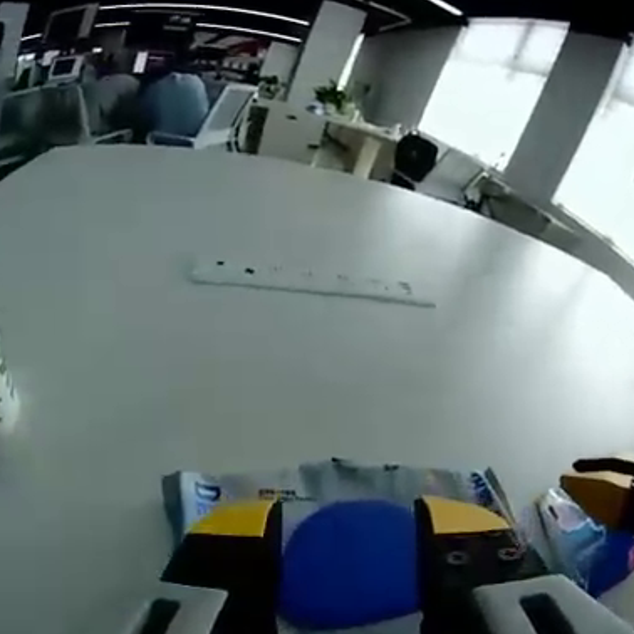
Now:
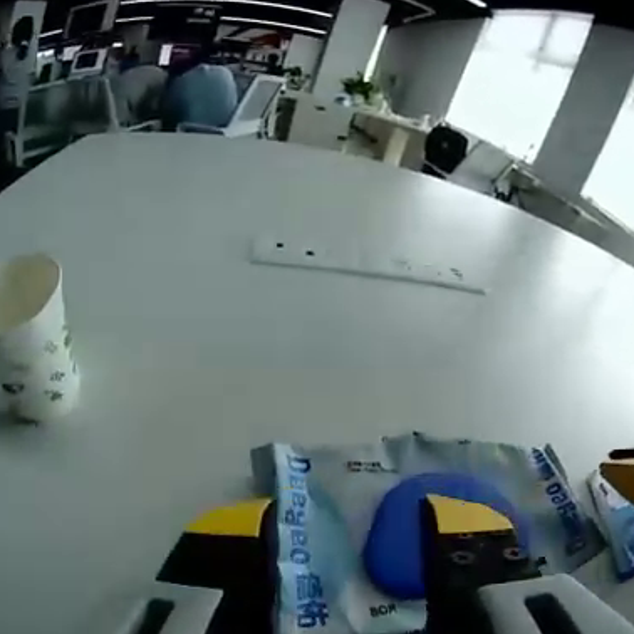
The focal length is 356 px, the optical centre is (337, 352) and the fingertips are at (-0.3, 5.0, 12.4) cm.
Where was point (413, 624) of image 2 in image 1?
out of view
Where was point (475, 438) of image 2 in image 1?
[404, 464]
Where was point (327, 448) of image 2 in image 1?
[240, 475]
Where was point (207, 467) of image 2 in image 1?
[128, 490]
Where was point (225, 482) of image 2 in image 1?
[143, 506]
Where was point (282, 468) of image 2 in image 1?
[189, 496]
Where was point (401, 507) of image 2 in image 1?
[321, 534]
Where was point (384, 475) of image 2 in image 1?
[300, 503]
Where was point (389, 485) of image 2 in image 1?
[307, 513]
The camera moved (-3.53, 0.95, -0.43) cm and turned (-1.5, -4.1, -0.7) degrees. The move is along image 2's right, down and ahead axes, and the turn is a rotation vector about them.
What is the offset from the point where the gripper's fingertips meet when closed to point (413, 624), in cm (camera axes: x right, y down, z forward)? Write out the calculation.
Same point in image 1: out of view, so can't triangulate
Depth ≈ 13.5 cm
Right of the camera ≈ 3.8 cm
Down from the camera ≈ 13.4 cm
From the fingertips = (right, down, depth) - fingertips = (3.8, 13.4, 13.5) - (-0.3, 5.0, 12.4) = (4.1, 8.4, 1.1) cm
Between the fingers? no
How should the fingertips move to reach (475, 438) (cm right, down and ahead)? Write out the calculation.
Same point in image 1: (404, 464)
Lens distortion: too large to triangulate
Depth ≈ 24.6 cm
Right of the camera ≈ 10.3 cm
Down from the camera ≈ 6.4 cm
From the fingertips = (right, down, depth) - fingertips = (10.3, 6.4, 24.6) - (-0.3, 5.0, 12.4) = (10.6, 1.4, 12.2) cm
Between the fingers? no
